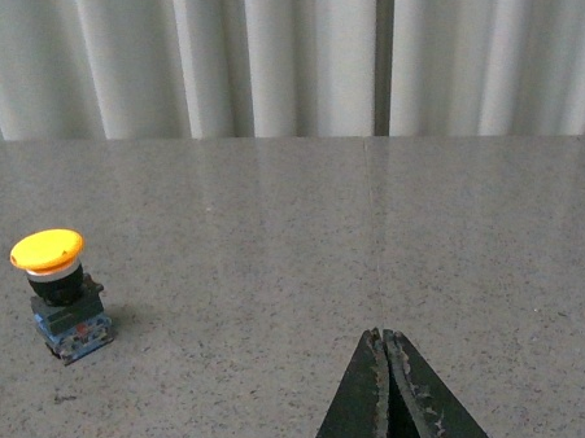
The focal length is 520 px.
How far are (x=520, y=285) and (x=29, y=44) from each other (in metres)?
0.63

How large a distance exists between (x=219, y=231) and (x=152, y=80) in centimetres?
31.9

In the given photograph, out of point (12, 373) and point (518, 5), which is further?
point (518, 5)

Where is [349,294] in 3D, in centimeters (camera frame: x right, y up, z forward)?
(4.1, -5.5, 36.9)

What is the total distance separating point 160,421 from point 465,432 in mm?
246

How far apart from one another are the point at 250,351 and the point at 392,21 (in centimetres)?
46.2

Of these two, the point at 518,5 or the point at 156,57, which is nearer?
the point at 518,5

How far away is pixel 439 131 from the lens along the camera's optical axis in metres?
0.69

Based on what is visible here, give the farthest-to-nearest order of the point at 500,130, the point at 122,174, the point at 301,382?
the point at 500,130 > the point at 122,174 > the point at 301,382

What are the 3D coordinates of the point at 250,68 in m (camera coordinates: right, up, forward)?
(-0.051, 0.186, 0.644)

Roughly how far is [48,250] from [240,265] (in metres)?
0.15

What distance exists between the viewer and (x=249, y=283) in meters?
0.39

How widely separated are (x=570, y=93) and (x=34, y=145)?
26.63 inches

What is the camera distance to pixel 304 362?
1.027ft

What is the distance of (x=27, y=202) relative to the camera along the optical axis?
51.9 centimetres

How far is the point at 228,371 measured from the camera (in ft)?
1.02

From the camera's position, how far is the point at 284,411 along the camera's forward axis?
11.08 inches

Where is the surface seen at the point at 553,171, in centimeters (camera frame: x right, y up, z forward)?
(28.1, 5.1, 54.1)

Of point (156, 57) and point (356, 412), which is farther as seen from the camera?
point (156, 57)

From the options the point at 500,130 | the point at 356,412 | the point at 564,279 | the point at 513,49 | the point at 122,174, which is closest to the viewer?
the point at 356,412

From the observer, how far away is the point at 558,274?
14.99 inches

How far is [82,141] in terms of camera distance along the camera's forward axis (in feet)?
2.16

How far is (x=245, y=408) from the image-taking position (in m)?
0.28
